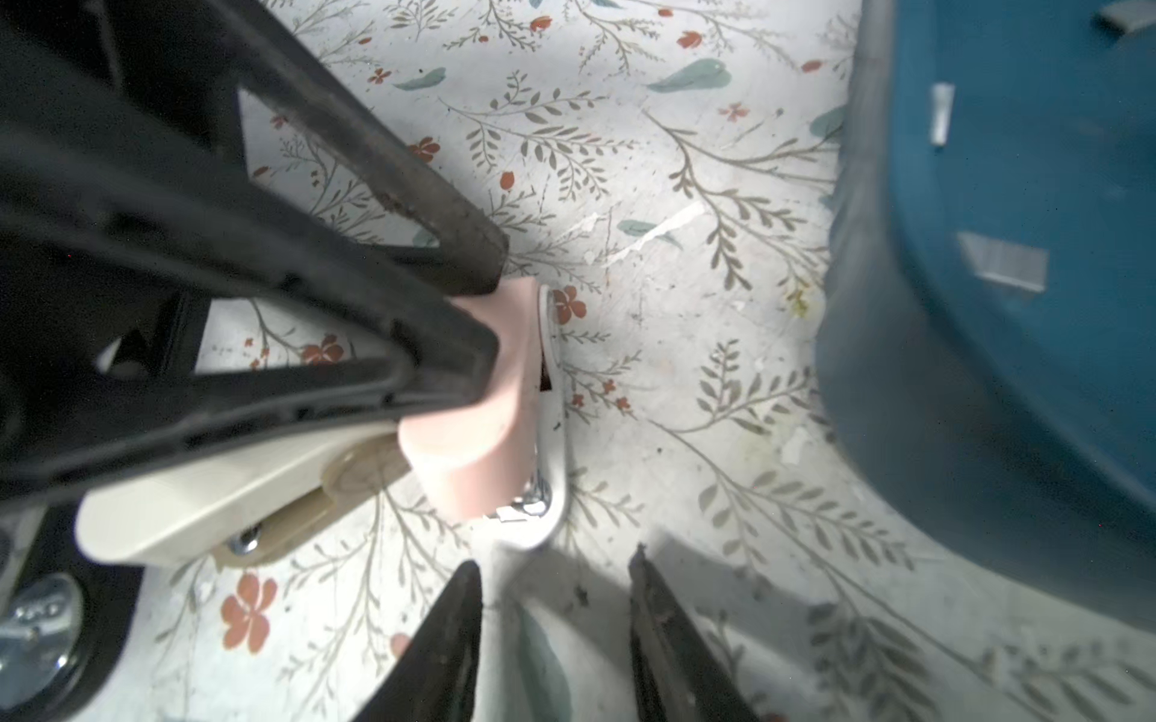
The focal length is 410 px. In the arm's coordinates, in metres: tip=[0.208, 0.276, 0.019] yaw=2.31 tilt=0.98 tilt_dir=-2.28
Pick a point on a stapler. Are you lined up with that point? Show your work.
Stapler: pixel (475, 437)
Spot straight below the gripper: (558, 582)
Gap right in the picture ~ -0.005 m
Gap up in the picture ~ 0.020 m
Picture right, in the arm's axes = (cos(yaw), sin(yaw)) = (cos(2.31), sin(2.31)) = (-0.674, 0.739)
Picture up, in the arm's axes = (-sin(yaw), cos(yaw)) = (-0.739, -0.674)
Move = gap right * picture right + gap up * picture up = -0.005 * (-0.674, 0.739) + 0.020 * (-0.739, -0.674) = (-0.011, -0.017) m
New position = tip + move = (0.208, 0.276) + (-0.011, -0.017) = (0.197, 0.259) m
Distance to move = sqrt((-0.011)**2 + (-0.017)**2) = 0.02025 m
Lined up (within 0.02 m)? 0.02025 >= 0.02, so no
